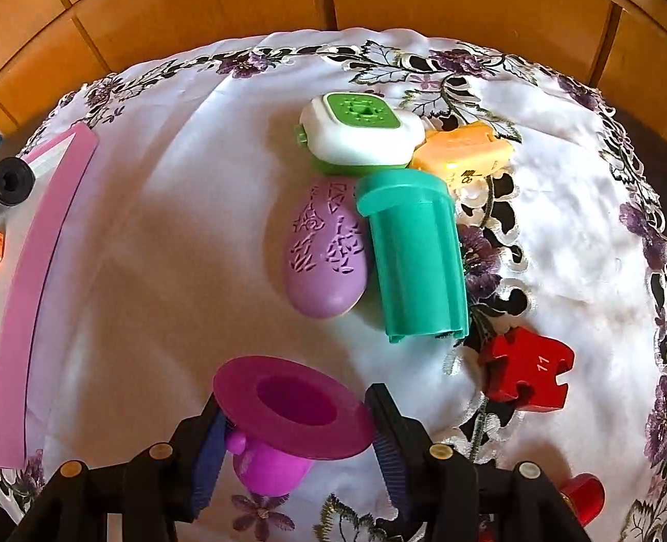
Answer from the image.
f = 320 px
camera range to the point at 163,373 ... 134 millimeters.
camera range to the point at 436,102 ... 212 millimeters.
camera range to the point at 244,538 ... 95 millimeters.
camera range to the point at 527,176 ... 177 millimeters.
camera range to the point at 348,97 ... 155 millimeters.
